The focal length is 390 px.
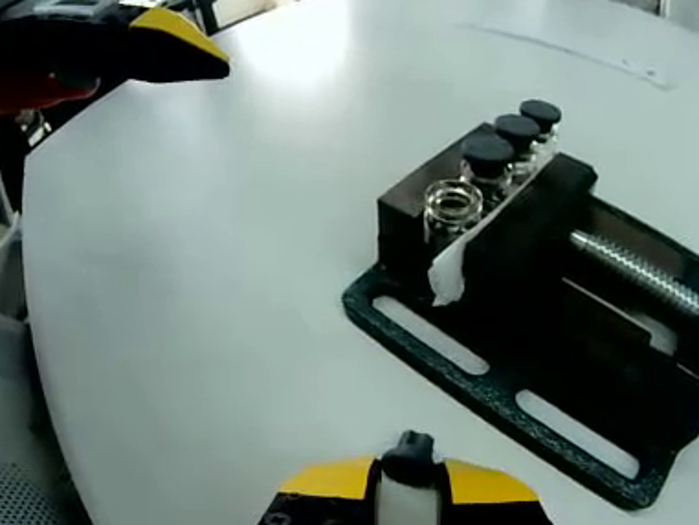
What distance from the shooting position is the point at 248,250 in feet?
0.682

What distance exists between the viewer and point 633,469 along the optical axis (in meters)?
0.099

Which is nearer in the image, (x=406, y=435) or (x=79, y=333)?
(x=406, y=435)

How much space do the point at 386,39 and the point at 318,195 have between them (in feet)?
1.025

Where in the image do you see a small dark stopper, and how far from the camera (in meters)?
[410, 443], 0.118 meters

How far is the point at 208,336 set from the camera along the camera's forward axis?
17.4 cm

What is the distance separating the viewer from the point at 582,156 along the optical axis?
22.0 centimetres

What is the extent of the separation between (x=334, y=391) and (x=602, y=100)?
329 millimetres

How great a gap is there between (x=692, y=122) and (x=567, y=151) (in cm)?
18.4

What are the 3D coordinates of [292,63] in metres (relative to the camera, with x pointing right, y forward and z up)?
(-0.072, 0.409, 0.230)

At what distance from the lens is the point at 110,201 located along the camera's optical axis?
280 millimetres

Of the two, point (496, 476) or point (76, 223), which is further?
point (76, 223)

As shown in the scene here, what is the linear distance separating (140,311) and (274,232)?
0.290 feet

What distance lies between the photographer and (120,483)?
0.130 meters

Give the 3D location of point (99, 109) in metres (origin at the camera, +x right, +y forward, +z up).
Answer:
(-0.405, 0.493, 0.241)

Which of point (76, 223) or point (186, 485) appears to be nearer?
point (186, 485)

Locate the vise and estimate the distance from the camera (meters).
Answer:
(602, 303), 0.120 meters

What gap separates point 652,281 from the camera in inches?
4.30

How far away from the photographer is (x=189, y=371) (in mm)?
163
